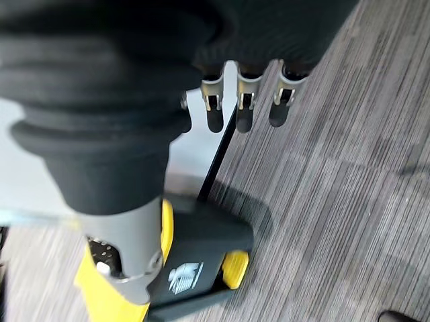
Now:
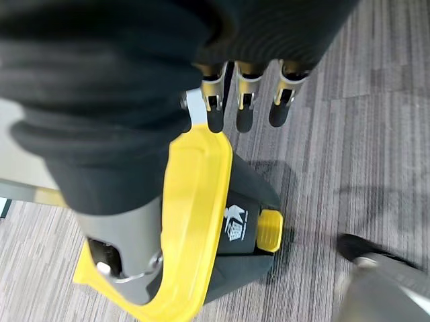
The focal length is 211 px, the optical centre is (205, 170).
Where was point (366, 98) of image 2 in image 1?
[360, 170]
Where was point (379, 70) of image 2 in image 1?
[387, 140]
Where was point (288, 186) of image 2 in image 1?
[262, 233]
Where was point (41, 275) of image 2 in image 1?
[79, 232]
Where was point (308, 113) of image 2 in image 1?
[302, 163]
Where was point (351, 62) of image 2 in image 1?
[361, 120]
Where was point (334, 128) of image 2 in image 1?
[319, 191]
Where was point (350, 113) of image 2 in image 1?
[339, 180]
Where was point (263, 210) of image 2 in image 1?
[231, 252]
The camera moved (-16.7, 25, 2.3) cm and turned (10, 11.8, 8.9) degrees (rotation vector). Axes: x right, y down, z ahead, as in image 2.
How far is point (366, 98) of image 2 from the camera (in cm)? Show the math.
Match in image 1: (360, 170)
Lens distortion: small
Corrected for the turn = (360, 170) rotated by (-10, -11.8, -8.9) degrees = (303, 187)
Disparity in y = 187 - 98 = 89 px
Pixels from centre = 187 - 170 = 17 px
Depth = (focal length × move down - pixels from centre × move ahead) / disparity = (211 × 25 - 17 × 2.3) / 89 = (5275 - 39.1) / 89 = 5235.9 / 89 = 58.8 cm
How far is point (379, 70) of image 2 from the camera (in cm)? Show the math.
Match in image 1: (387, 140)
Lens distortion: small
Corrected for the turn = (387, 140) rotated by (-10, -11.8, -8.9) degrees = (317, 158)
Disparity in y = 158 - 70 = 88 px
Pixels from centre = 158 - 170 = -12 px
Depth = (focal length × move down - pixels from centre × move ahead) / disparity = (211 × 25 - (-12) × 2.3) / 88 = (5275 - (-27.6)) / 88 = 5302.6 / 88 = 60.3 cm
